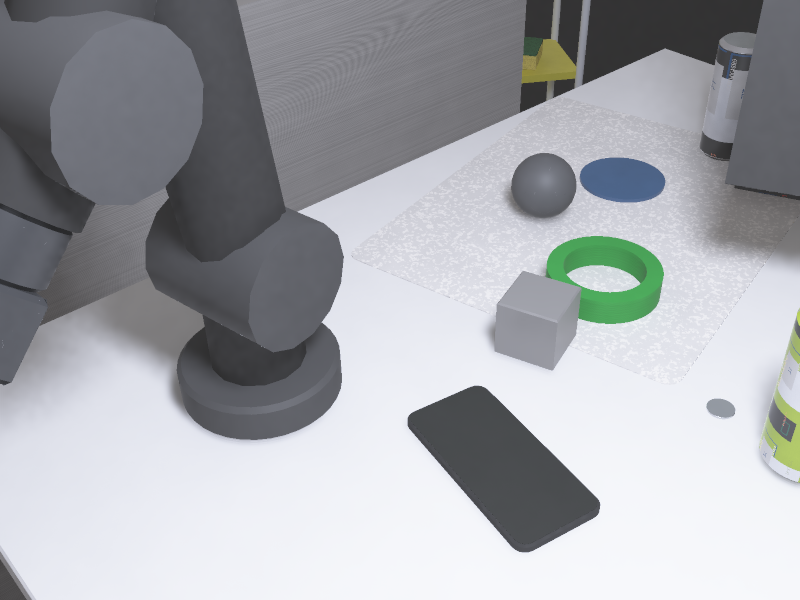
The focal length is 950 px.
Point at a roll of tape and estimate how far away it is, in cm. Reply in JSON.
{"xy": [615, 258], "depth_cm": 91.6}
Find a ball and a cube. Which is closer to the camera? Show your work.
Ball: at (543, 185), depth ≈ 95.1 cm
Cube: at (537, 319), depth ≈ 78.1 cm
Comparison: 78.1 < 95.1
Closer to the camera: cube
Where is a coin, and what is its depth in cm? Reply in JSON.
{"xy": [720, 408], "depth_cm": 76.4}
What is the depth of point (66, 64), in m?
0.465
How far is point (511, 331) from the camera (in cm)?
80.2
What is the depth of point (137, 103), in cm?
50.8
